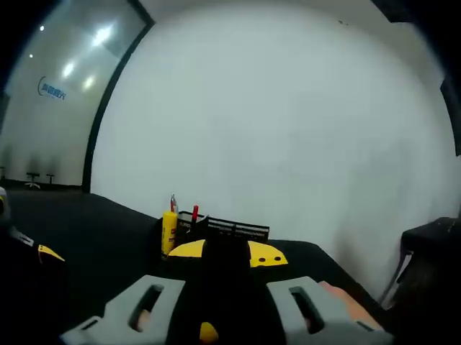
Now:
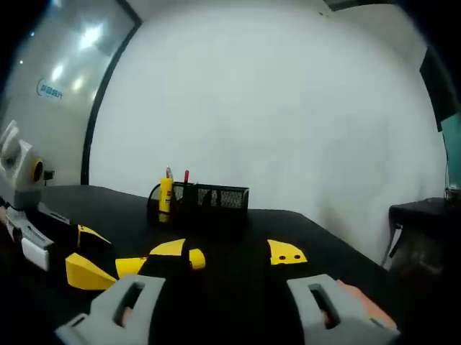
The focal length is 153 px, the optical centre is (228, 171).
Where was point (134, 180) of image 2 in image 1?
[136, 195]
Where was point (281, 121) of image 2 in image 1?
[303, 142]
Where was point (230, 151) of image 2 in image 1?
[245, 173]
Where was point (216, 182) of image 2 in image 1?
[227, 208]
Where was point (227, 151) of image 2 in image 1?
[242, 173]
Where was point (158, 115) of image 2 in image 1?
[166, 125]
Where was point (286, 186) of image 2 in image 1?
[304, 215]
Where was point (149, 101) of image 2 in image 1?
[156, 109]
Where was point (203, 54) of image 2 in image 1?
[218, 59]
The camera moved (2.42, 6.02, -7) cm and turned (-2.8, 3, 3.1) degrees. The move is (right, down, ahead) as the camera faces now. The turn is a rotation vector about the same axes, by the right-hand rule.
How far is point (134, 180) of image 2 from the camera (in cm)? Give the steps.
Match in image 1: (136, 195)
Lens distortion: too large to triangulate
Depth by eye ≈ 65.3 cm
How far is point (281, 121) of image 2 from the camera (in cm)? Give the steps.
Match in image 1: (303, 142)
Lens distortion: too large to triangulate
Depth by eye ≈ 58.5 cm
